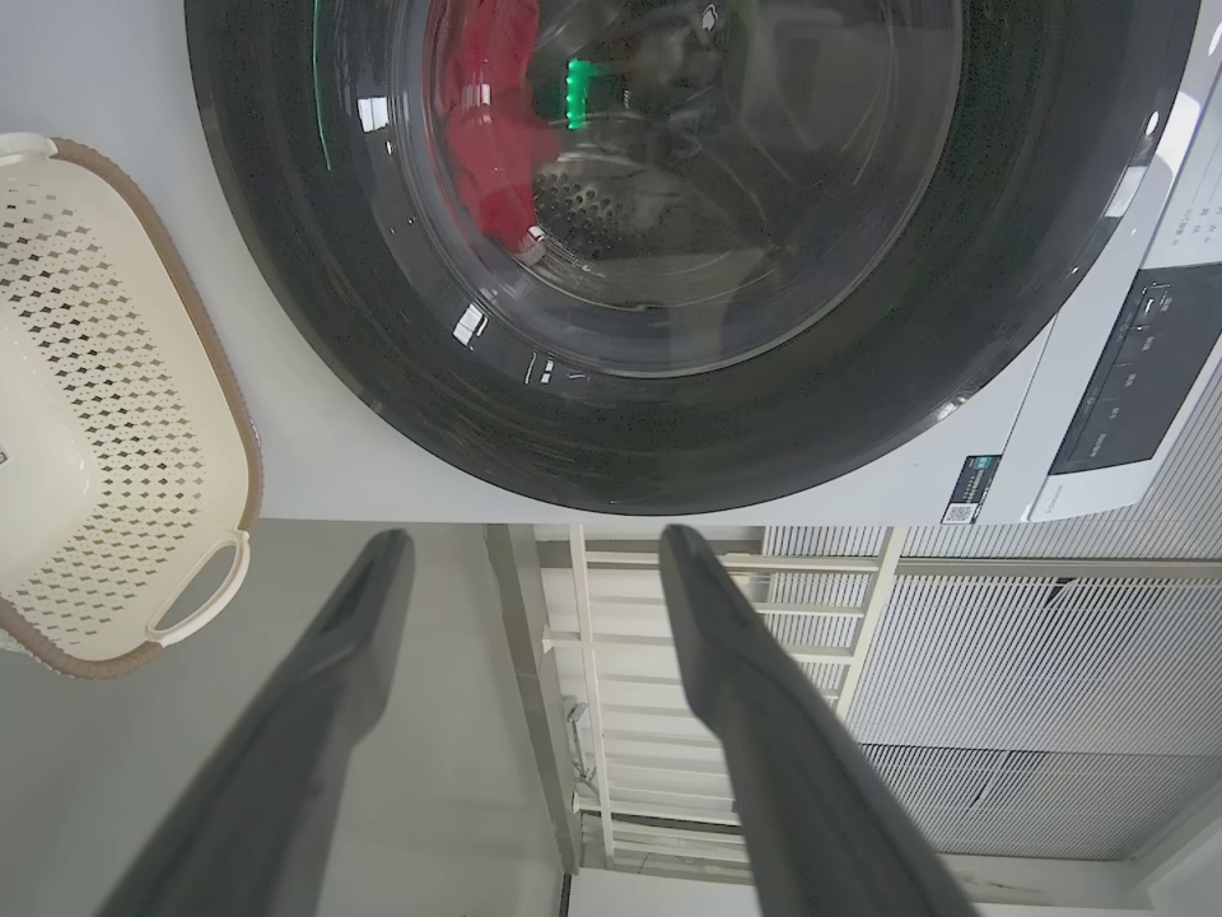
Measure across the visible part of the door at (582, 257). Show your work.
Real span ≈ 46.3 cm
Edge pixels: (255, 257), (1095, 257)
Span in pixels = 1095 - 255 = 840 px
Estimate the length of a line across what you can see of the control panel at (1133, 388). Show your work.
Real span ≈ 14.5 cm
Edge pixels: (1092, 468), (1199, 264)
Span in pixels = sqrt((1199 - 1092)^2 + (468 - 264)^2) = 230 px
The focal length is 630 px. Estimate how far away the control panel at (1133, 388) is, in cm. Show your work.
Distance = focal length * real span / span in pixels = 630 * 14.5 / 230 = 39.7 cm
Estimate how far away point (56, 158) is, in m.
0.330
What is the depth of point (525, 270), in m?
0.458
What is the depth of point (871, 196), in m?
0.368
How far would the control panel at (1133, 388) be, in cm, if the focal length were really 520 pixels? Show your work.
Distance = focal length * real span / span in pixels = 520 * 14.5 / 230 = 32.8 cm
